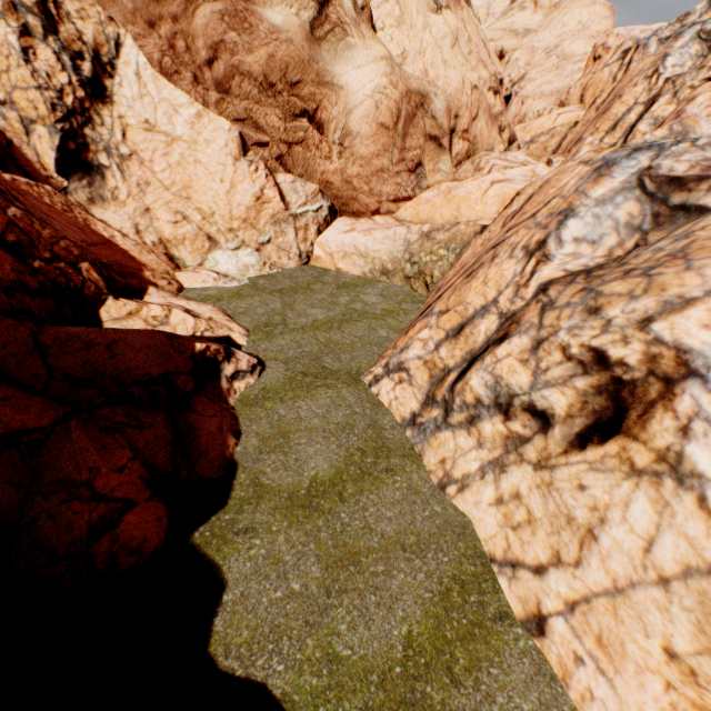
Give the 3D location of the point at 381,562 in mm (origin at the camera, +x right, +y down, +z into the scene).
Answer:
(435, 3456, 5930)

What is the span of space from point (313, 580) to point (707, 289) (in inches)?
270

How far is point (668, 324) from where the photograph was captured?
468cm

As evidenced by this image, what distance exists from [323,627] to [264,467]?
302 centimetres

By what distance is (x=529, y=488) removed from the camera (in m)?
5.88

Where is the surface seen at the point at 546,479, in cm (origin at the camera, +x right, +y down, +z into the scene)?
(303, 197, 565)

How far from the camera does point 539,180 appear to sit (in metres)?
12.2

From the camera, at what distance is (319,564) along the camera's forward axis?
5.76 metres

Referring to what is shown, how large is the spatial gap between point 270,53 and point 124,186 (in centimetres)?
836

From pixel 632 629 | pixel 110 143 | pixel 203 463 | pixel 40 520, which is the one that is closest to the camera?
pixel 632 629

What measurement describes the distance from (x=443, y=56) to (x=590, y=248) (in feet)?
67.8

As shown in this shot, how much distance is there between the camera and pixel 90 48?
14.0m

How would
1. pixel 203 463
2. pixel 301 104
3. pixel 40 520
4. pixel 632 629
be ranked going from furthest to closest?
pixel 301 104 → pixel 203 463 → pixel 40 520 → pixel 632 629

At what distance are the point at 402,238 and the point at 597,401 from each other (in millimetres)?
13044

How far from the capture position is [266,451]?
24.8ft

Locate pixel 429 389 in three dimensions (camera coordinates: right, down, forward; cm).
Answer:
(174, 80, 838)

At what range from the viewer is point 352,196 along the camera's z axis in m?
19.0

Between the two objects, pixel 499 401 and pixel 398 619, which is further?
pixel 499 401

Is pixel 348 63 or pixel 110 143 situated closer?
pixel 110 143

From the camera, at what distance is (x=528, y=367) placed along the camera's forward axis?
19.8ft

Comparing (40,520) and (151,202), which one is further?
(151,202)

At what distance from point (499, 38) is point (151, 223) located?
72.0 metres

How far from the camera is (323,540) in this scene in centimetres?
611
